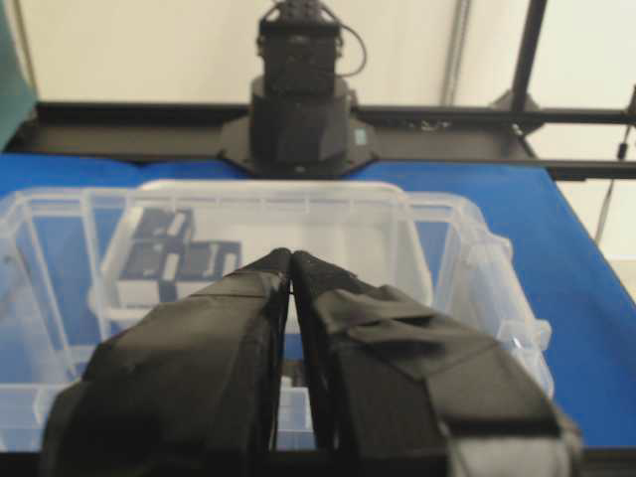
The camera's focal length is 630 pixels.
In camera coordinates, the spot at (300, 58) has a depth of 62 centimetres.
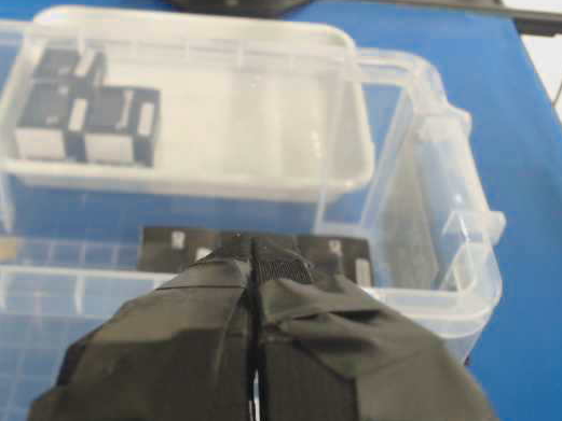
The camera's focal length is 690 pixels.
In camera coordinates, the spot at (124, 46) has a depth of 40 centimetres.
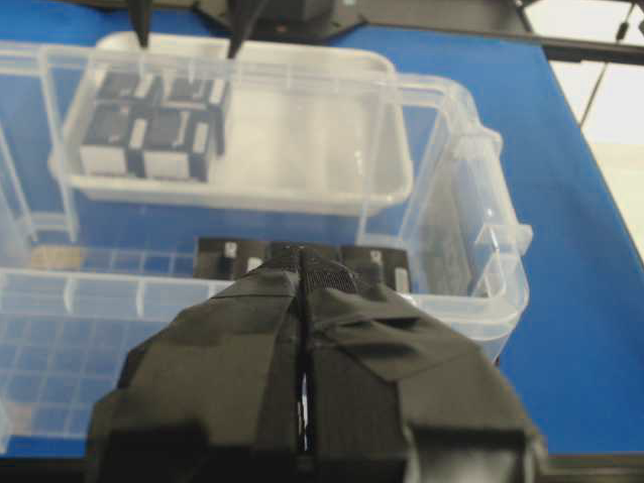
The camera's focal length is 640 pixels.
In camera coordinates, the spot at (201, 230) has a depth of 47 centimetres.
